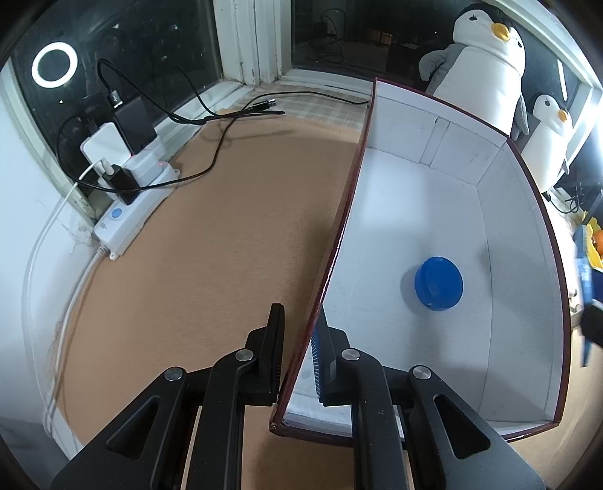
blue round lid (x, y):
(439, 283)
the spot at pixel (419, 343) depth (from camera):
16.4 cm.
